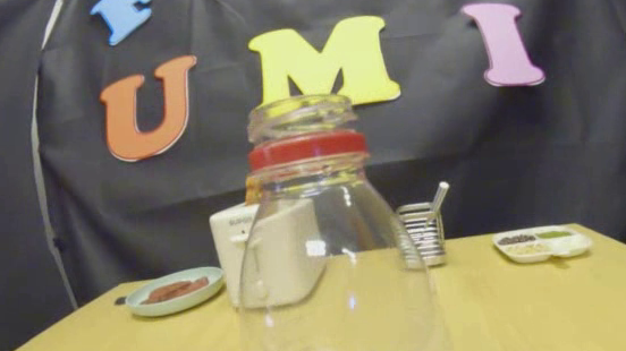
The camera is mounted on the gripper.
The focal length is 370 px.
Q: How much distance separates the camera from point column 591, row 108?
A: roughly 72.0cm
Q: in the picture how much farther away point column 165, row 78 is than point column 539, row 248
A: roughly 51.7cm
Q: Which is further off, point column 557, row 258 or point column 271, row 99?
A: point column 271, row 99
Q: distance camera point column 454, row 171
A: roughly 78.0cm
